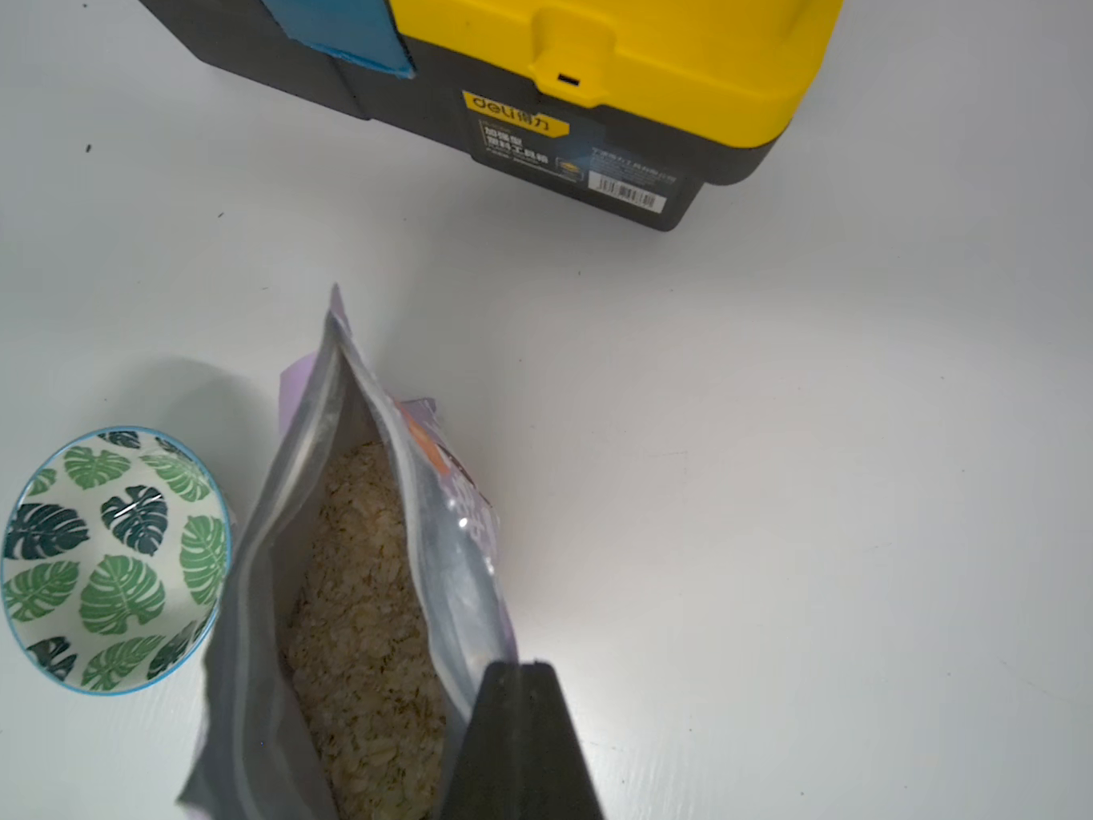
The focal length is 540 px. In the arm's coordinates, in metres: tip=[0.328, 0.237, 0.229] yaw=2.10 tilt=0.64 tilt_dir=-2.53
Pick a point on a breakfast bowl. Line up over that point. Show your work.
Breakfast bowl: pixel (110, 558)
Going straight down, the gripper lands at: (542, 546)
Gap right in the image ≈ -0.251 m
Gap up in the image ≈ -0.009 m
Image right, in the arm's axes = (cos(yaw), sin(yaw)) = (cos(2.10), sin(2.10)) = (-0.505, 0.863)
Image up, in the arm's axes = (-sin(yaw), cos(yaw)) = (-0.863, -0.505)
Move = gap right × image right + gap up × image up = -0.251 × (-0.505, 0.863) + (-0.009) × (-0.863, -0.505) = (0.135, -0.212) m
Target = tip + move = (0.328, 0.237) + (0.135, -0.212) = (0.463, 0.025) m
Distance to move = √(0.135² + (-0.212)²) = 0.251 m
Already lined up (within 0.02 m)? 0.251 ≥ 0.02, so no
